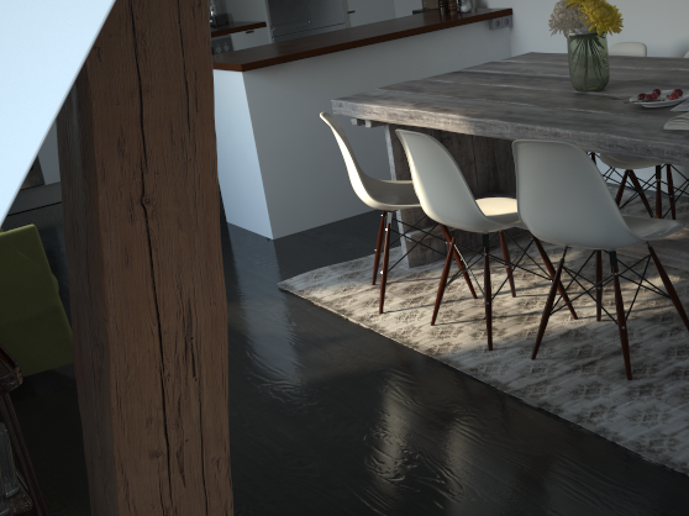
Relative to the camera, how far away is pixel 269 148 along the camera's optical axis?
569 cm

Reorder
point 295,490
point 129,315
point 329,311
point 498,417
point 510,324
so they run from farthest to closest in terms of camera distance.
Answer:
point 329,311 → point 510,324 → point 498,417 → point 295,490 → point 129,315

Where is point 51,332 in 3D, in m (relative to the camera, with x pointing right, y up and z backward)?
(-1.12, -0.29, -4.24)

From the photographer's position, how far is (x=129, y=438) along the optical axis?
1328mm

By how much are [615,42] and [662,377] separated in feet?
8.52

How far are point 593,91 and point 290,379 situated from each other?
1.53m

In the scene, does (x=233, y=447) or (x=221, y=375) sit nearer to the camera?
(x=221, y=375)

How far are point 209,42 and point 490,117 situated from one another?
2640 mm

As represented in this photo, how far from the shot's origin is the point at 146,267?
1.30 metres

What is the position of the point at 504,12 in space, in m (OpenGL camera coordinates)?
(0.90, 1.37, -6.17)

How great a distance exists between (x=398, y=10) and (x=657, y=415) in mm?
5807

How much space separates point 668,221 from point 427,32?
2.69 meters

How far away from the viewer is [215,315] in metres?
1.35

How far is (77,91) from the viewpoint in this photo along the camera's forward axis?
1264mm

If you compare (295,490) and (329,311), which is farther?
(329,311)

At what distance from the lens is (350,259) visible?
5.21 m

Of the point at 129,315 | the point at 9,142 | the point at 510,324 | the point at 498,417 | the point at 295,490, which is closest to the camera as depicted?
the point at 9,142

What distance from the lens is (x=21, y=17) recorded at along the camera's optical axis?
66cm

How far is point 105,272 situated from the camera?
128 centimetres

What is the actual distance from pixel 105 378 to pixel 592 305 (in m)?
3.06

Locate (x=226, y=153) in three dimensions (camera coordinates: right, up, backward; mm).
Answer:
(-638, 564, -6026)

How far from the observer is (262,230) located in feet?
19.3

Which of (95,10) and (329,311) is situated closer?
(95,10)
